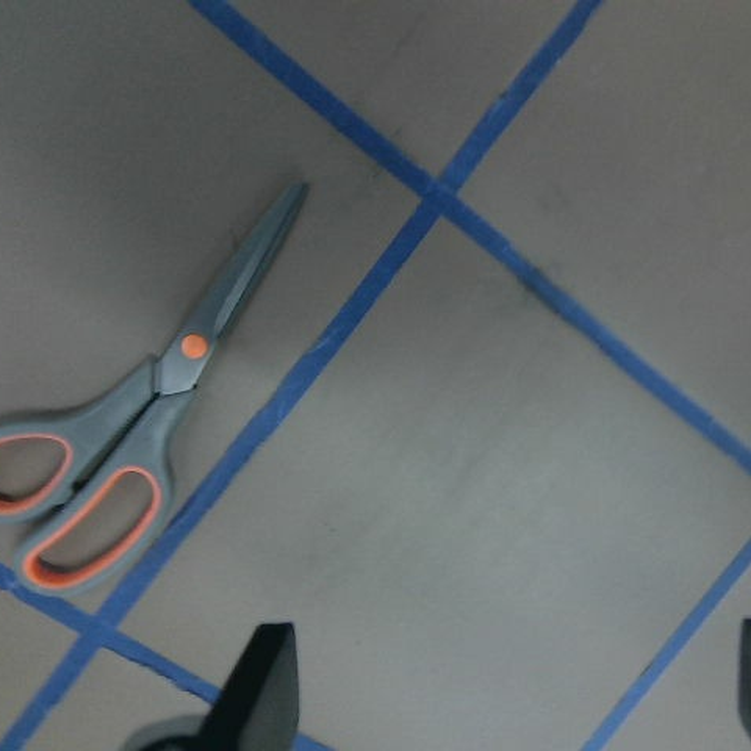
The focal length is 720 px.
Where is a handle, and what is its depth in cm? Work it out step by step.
Location: (141, 454)
Edges: (94, 475), (159, 534)
Size in pixels = √((159 − 94)² + (534 − 475)²) = 88 px
Actual size ≈ 3.6 cm
Distance from the camera = focal length × actual size / size in pixels = 720 × 3.6 / 88 = 29.5 cm
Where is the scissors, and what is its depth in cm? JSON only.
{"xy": [113, 438], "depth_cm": 29.8}
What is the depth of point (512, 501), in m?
0.345
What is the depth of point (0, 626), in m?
0.309
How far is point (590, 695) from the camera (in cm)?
37.4
